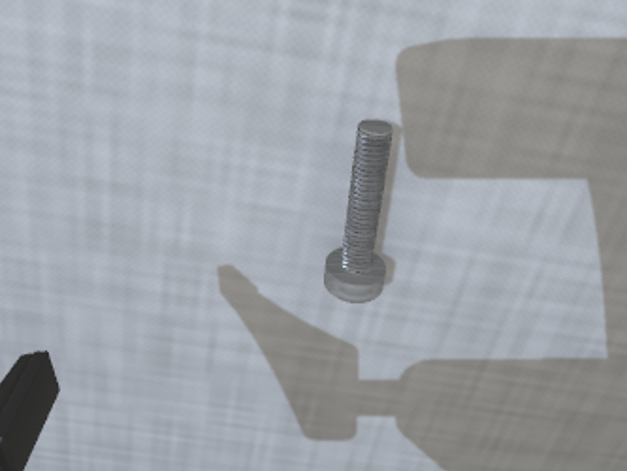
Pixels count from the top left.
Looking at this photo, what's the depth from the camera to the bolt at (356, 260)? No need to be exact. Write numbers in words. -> fourteen centimetres
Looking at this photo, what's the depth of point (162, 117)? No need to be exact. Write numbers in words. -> thirteen centimetres
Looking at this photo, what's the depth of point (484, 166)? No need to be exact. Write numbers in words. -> fourteen centimetres
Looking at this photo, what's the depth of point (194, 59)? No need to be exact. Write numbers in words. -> twelve centimetres
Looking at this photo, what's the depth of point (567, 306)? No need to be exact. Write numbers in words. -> sixteen centimetres
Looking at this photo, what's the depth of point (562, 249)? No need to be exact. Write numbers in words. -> fifteen centimetres
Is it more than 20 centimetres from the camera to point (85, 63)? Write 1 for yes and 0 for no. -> 0
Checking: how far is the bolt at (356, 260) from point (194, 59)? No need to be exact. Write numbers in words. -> six centimetres
